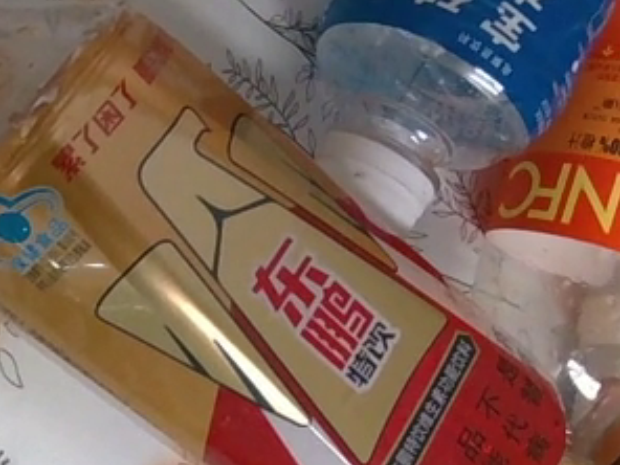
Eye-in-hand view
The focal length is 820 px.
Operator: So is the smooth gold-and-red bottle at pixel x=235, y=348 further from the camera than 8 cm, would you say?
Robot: Yes
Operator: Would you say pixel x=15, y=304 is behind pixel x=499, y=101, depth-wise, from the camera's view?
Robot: No
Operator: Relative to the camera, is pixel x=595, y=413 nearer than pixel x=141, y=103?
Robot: No
